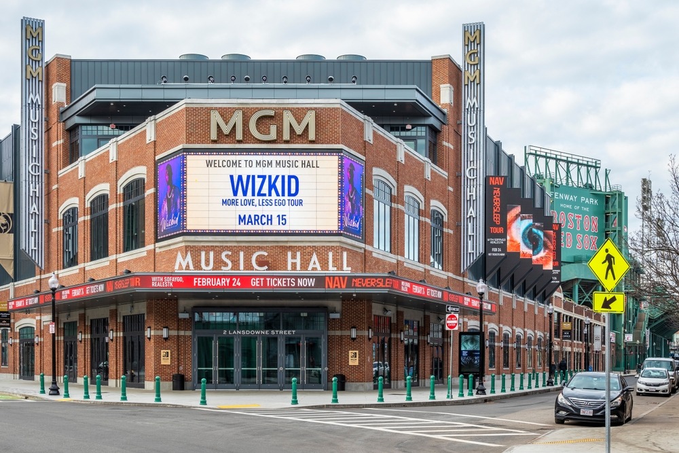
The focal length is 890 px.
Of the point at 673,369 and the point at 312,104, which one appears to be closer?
the point at 312,104

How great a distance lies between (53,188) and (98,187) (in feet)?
23.9

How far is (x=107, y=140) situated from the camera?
49.9 m

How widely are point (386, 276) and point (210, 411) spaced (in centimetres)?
1049

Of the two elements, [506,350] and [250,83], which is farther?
[506,350]

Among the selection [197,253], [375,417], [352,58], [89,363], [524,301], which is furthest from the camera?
[524,301]

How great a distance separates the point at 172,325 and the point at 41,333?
1963cm

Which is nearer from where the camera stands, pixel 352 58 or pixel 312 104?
pixel 312 104

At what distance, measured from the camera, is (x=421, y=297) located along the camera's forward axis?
38125 mm

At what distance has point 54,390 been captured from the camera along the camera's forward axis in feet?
117

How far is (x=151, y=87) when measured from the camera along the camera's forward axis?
47.9 meters

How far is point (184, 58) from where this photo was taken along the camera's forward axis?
179 ft

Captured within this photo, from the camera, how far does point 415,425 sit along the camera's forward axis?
23.8m

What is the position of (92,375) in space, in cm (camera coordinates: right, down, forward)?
(-1246, 752, 4500)

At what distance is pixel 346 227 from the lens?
37531 millimetres

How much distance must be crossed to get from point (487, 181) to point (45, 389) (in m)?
30.9

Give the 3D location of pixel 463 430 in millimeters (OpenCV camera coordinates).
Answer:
(3142, 5166, 22672)

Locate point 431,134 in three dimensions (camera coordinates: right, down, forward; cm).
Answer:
(522, -524, 5075)

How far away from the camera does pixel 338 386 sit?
37.6 metres

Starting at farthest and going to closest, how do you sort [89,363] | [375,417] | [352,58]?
[352,58] → [89,363] → [375,417]

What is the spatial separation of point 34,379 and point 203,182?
2376 centimetres

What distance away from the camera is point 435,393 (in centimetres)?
3838

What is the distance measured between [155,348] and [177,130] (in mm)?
9268
